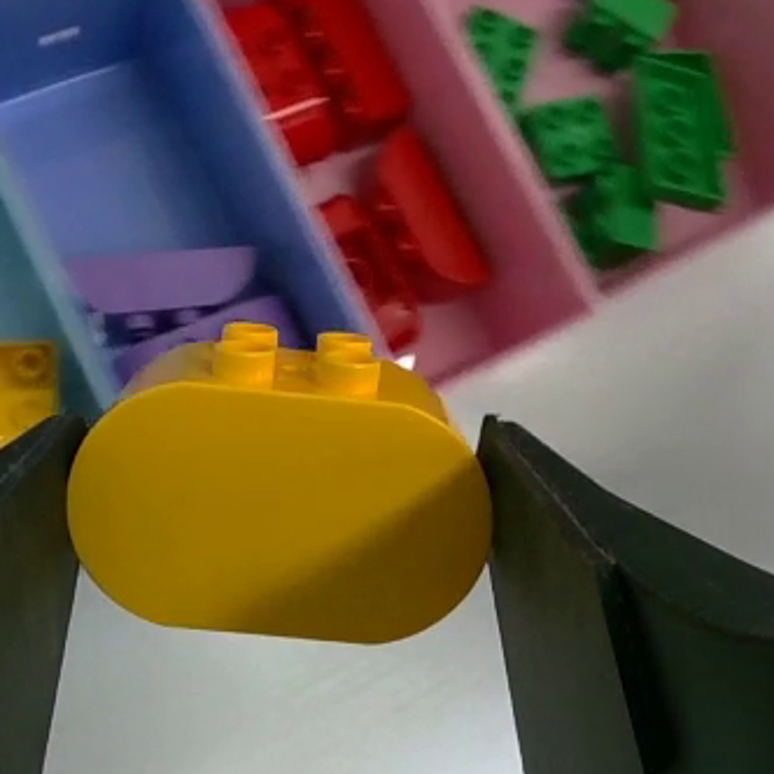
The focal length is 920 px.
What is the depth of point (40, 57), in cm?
31.1
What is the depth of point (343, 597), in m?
0.137
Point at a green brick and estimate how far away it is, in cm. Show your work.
Pixel: (567, 131)
Endpoints: (557, 101), (582, 176)
Apparent size = √((582 − 557)² + (176 − 101)²) = 79 px
Real size ≈ 3.2 cm
Depth = focal length × real size ÷ apparent size = 920 × 3.2 ÷ 79 = 37.3 cm
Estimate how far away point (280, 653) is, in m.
0.313
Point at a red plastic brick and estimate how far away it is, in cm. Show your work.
Pixel: (418, 213)
Endpoints: (383, 148), (459, 295)
Apparent size = √((459 − 383)² + (295 − 148)²) = 165 px
Real size ≈ 5.9 cm
Depth = focal length × real size ÷ apparent size = 920 × 5.9 ÷ 165 = 32.9 cm
